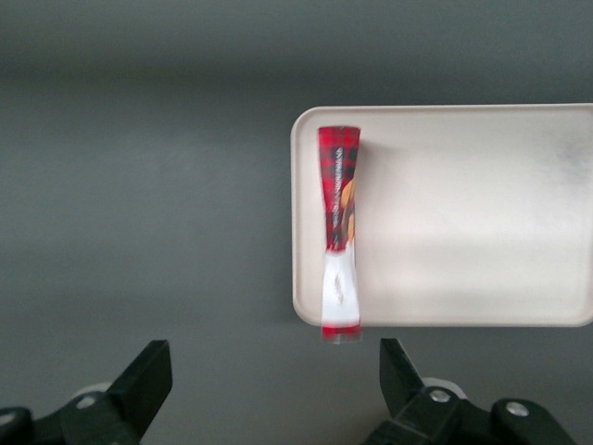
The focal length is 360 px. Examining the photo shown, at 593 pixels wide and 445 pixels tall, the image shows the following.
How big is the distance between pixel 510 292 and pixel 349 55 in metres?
0.349

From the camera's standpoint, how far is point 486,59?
0.414 metres

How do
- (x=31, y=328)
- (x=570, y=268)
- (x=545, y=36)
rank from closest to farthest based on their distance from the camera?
(x=545, y=36)
(x=570, y=268)
(x=31, y=328)

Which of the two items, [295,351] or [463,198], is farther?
[295,351]

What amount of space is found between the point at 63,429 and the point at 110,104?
44.2 centimetres

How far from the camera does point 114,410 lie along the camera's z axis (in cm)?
10.0

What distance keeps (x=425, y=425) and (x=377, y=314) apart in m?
0.378

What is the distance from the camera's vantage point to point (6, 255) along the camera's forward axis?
0.476 meters

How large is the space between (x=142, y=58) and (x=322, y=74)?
221 millimetres

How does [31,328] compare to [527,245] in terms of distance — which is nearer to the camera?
[527,245]

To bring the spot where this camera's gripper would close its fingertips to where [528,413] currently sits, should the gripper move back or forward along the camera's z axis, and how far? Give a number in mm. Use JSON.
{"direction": "back", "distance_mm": 72}

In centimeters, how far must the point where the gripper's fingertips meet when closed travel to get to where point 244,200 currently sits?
30.3

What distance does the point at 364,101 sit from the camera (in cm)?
42.7

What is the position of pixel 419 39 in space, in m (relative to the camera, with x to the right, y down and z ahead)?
(0.140, -0.219, 0.415)

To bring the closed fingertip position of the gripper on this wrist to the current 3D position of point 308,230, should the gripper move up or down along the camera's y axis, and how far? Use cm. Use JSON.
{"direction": "up", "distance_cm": 4.9}

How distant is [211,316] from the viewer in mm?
469

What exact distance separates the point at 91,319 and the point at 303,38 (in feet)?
1.482

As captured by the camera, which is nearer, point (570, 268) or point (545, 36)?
point (545, 36)

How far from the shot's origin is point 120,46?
43.5 centimetres

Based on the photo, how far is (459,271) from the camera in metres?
0.443

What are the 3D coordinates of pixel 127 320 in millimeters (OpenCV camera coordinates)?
(-229, 124, 476)

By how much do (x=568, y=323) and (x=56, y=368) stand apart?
2.217 ft

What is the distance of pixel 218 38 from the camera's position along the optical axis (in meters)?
0.427

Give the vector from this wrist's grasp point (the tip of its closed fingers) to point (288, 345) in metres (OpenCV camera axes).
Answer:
(-0.002, 0.101, 0.305)

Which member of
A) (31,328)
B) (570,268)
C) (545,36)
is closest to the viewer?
(545,36)

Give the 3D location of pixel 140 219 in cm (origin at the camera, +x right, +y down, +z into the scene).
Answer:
(-20.3, -1.0, 45.9)

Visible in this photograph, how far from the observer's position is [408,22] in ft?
1.358
